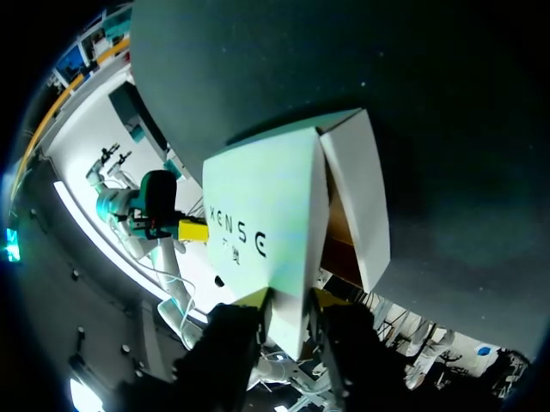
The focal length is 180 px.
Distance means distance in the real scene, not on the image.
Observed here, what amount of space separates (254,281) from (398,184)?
125mm

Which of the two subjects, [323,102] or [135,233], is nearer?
[323,102]

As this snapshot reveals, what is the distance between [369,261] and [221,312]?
0.101 meters

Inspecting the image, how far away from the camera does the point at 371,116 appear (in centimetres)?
7.5

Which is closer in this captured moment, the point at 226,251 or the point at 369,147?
the point at 369,147

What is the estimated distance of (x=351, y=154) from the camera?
0.244 feet

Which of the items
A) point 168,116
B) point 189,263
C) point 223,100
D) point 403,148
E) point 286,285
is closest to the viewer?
point 403,148

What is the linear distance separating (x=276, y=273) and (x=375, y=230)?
0.070 metres

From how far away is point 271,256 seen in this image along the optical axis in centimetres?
11.0

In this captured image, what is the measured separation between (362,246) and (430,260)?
0.074 m

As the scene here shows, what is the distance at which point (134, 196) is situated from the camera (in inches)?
8.71

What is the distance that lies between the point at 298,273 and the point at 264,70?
0.133 m

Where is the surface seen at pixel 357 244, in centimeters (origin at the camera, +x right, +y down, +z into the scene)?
(4.2, 1.4, 10.1)

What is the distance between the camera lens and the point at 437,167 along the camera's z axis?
6.5 cm

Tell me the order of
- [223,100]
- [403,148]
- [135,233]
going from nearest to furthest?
[403,148] → [223,100] → [135,233]

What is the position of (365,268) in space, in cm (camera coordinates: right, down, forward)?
(5.5, 3.4, 11.5)

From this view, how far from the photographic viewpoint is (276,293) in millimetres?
116

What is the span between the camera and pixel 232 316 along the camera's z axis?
0.074 metres

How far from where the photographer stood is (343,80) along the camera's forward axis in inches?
2.67

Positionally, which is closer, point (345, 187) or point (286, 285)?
point (345, 187)

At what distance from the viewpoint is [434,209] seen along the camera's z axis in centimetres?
8.3

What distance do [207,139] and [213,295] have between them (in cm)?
350.6

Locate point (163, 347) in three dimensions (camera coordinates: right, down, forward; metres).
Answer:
(-2.476, 2.537, 2.267)
